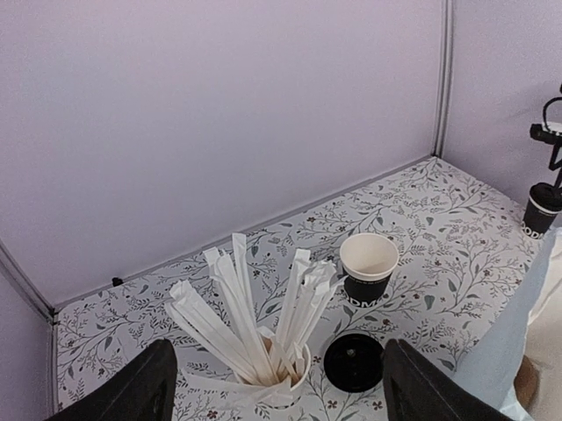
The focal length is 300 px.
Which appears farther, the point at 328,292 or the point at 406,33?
the point at 406,33

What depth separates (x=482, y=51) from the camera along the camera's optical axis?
1.985ft

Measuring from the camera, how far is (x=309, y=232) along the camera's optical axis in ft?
2.088

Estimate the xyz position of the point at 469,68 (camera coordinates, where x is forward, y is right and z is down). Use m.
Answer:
(0.667, 0.540, -0.389)

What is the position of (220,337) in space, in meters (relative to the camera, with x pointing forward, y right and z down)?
(0.280, -0.058, 0.133)

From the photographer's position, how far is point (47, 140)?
392 mm

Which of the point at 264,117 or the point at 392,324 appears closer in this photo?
the point at 392,324

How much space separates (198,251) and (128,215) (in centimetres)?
17.0

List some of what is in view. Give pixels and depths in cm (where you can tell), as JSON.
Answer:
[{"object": "straw cup", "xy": [263, 369], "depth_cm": 30.5}, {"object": "loose black lid", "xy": [354, 361], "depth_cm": 38.3}, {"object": "open coffee cup", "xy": [368, 267]}]

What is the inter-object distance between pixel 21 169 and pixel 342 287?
1.997ft

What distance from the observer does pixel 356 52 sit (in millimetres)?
587

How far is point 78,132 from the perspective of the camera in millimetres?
416

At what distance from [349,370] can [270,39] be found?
568 millimetres

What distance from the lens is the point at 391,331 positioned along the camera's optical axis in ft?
1.383

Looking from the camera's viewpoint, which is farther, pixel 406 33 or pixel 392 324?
pixel 406 33

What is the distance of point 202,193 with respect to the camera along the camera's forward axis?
58.7 cm

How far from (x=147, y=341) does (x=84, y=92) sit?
1.414 feet

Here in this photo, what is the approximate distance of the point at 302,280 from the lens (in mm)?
268
